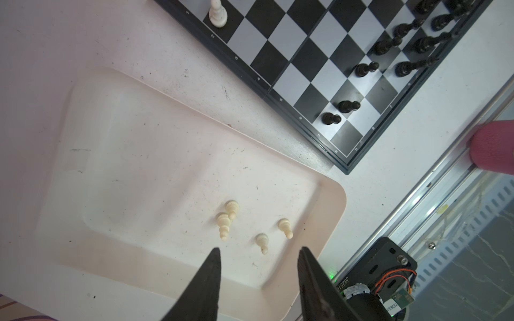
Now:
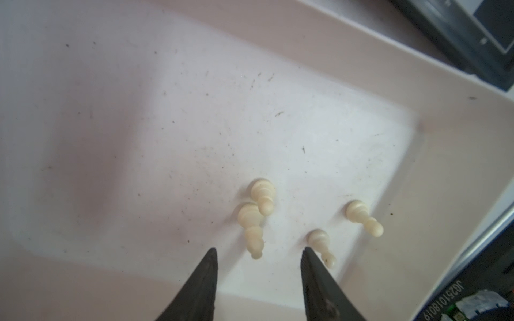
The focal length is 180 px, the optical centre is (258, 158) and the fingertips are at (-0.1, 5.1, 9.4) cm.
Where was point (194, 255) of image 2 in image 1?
[188, 240]
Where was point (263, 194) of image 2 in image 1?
[232, 208]
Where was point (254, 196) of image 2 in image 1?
[227, 209]
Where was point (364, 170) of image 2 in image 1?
[289, 202]
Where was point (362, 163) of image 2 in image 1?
[288, 198]
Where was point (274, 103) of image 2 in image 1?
[243, 162]
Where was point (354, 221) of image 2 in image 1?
[282, 230]
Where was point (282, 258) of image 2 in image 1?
[240, 249]
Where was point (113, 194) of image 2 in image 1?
[148, 199]
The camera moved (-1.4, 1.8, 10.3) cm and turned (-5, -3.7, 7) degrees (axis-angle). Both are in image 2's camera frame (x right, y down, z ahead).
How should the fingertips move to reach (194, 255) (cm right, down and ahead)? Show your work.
In image 1: (188, 240)
Lens distortion: small, but non-square pixels can throw off triangulation
Depth ≈ 13.5 cm
Right of the camera ≈ -4.8 cm
Down from the camera ≈ 6.9 cm
From the fingertips = (right, down, depth) − fingertips = (-4.8, 6.9, 13.5) − (-0.1, 5.1, 9.4) = (-4.7, 1.8, 4.1) cm
Would closing now pinch that exact spot? no
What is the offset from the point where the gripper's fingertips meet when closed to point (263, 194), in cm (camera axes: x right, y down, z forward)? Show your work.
In image 1: (232, 208)
Lens distortion: small
Without the rotation = (232, 208) rotated by (5, 3.7, -7) degrees = (249, 193)
Parallax in x = 249 − 263 = -14 px
Pixels from centre = 249 − 258 = -9 px
Depth = (focal length × move right − pixels from centre × move ahead) / parallax = (180 × (-1.4) − (-9) × 10.3) / (-14) = (-252 − (-92.7)) / (-14) = -159.3 / (-14) = 11.4 cm
Right of the camera ≈ 0.3 cm
Down from the camera ≈ 2.1 cm
From the fingertips = (right, down, depth) − fingertips = (0.3, 2.1, 11.4) − (-0.1, 5.1, 9.4) = (0.4, -3.0, 2.0) cm
Would closing now pinch that exact spot? no
